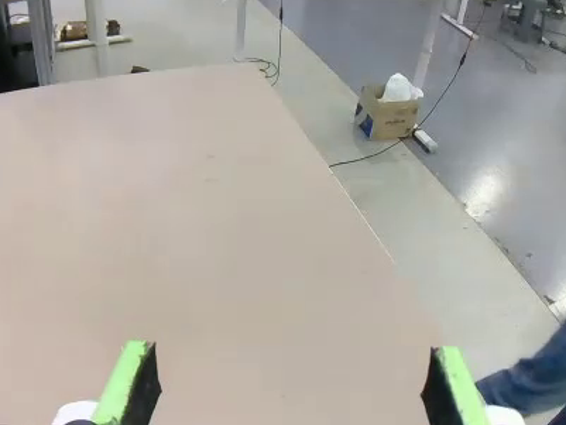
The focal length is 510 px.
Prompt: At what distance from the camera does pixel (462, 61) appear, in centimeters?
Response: approximately 348.8 cm

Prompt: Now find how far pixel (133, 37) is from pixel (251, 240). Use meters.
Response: approximately 3.173 m

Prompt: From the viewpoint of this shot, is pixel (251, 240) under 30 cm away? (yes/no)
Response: no

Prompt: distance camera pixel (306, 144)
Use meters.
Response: approximately 0.844 m

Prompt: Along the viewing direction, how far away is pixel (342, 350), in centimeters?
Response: approximately 55.2 cm

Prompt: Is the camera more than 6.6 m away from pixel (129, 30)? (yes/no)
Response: no

